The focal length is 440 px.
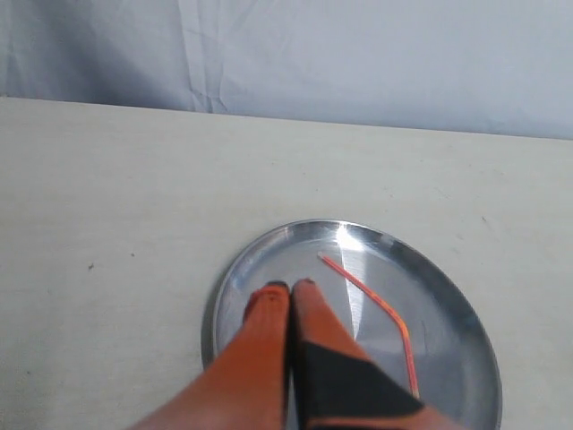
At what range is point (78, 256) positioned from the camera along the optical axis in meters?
0.39

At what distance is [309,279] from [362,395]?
36.7 centimetres

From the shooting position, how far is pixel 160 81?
58.9 cm

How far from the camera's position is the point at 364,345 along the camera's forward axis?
398mm

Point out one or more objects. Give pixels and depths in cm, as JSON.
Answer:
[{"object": "plate", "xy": [448, 296], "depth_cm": 44.8}, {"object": "stick", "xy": [382, 303], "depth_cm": 43.3}]

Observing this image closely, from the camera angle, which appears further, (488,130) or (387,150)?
(488,130)

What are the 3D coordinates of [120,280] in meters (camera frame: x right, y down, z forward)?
(-0.143, 0.074, 0.384)

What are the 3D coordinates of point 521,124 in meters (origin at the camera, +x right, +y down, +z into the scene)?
(0.407, -0.120, 0.766)

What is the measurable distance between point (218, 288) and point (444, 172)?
379mm

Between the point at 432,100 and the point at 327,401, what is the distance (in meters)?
0.69

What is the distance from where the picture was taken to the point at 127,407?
31.8 cm

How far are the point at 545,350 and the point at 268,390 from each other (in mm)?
477

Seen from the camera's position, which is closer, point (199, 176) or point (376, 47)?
point (199, 176)

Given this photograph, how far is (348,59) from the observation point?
0.62 m

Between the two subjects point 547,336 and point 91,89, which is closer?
point 547,336

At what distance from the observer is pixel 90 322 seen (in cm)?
35.4

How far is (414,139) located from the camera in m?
0.66

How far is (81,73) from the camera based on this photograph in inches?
22.48
